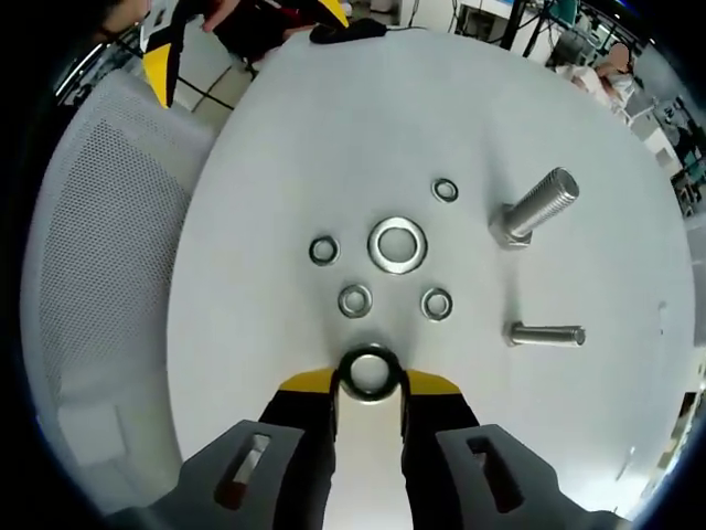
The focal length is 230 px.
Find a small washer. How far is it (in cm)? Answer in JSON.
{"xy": [435, 315], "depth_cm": 13.0}
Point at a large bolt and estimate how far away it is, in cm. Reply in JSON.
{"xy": [513, 223], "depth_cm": 11.7}
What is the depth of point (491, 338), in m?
0.124
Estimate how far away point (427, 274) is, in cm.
13.6
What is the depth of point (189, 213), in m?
0.157
